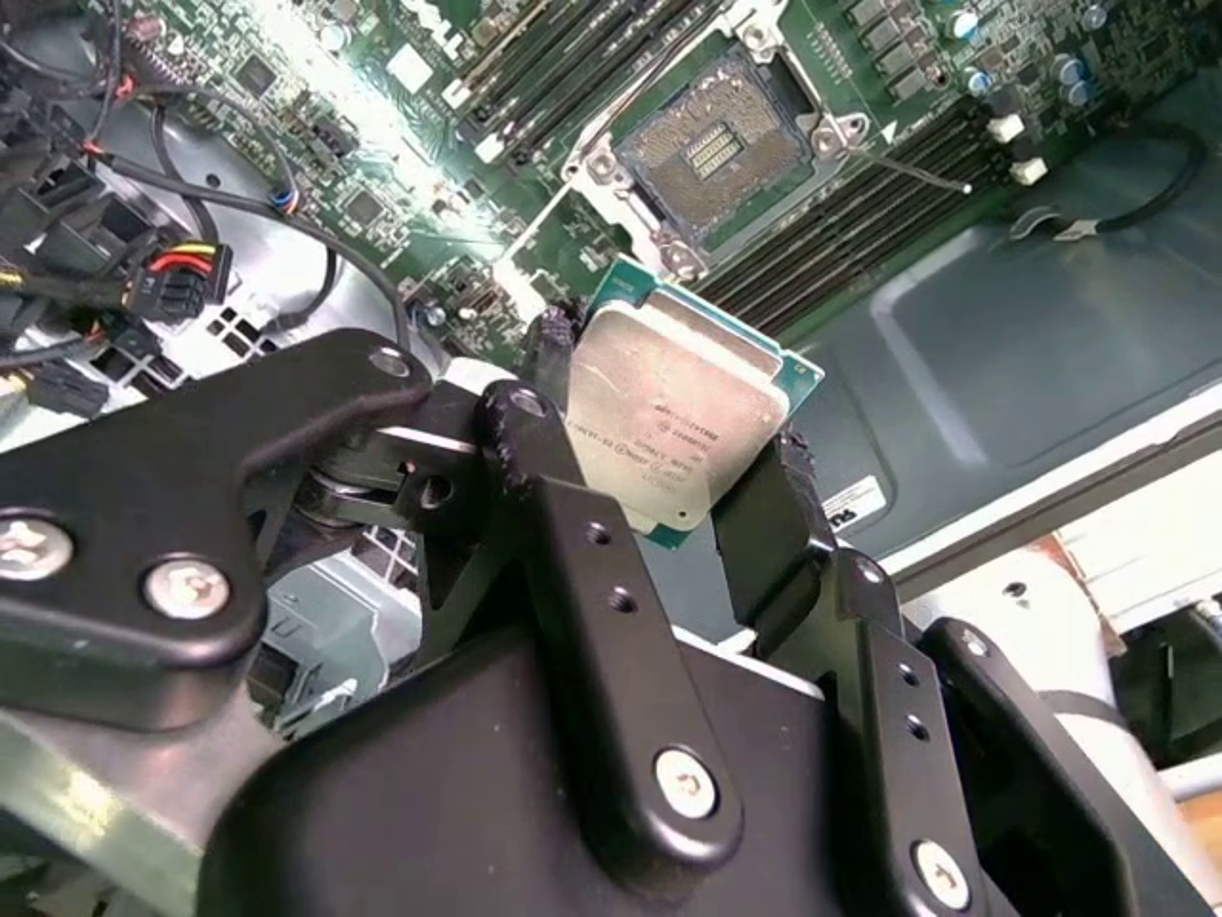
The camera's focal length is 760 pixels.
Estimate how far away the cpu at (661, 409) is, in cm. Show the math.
True size: about 4.1 cm
Endpoints: (571, 356), (751, 463)
Apparent size = sqrt((751 - 571)^2 + (463 - 356)^2) = 209 px
Distance from the camera = focal length * true size / apparent size = 760 * 4.1 / 209 = 14.9 cm
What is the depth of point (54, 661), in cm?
5.6
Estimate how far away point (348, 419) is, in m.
0.096
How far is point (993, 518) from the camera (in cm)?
20.3
